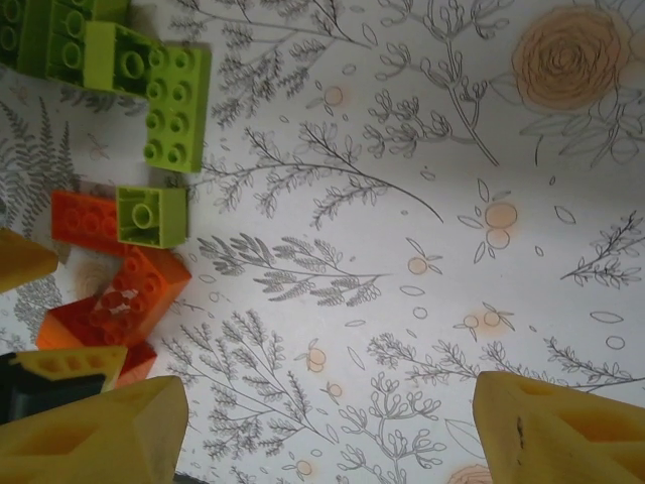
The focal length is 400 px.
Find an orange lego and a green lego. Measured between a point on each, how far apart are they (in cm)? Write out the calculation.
Orange lego: pixel (84, 219), depth: about 23.9 cm
Green lego: pixel (151, 214), depth: about 20.8 cm
Gap in the image plane: about 5.5 cm
Depth gap = 23.9 - 20.8 = 3.1 cm
Total distance = sqrt(gap in the image plane^2 + depth gap^2) = sqrt(5.5^2 + 3.1^2) = 6.3 cm
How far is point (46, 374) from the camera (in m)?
0.167
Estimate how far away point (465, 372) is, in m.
0.184
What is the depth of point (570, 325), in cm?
16.5
